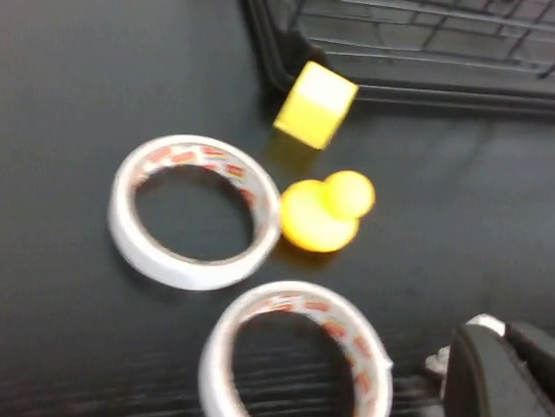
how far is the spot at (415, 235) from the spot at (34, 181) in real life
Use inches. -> 9.4 inches
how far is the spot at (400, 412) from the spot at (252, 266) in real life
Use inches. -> 4.4 inches
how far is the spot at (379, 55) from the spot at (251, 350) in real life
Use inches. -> 10.3 inches
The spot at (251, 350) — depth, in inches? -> 12.4 inches
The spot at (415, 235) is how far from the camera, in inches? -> 15.8 inches
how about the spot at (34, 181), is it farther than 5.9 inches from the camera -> yes
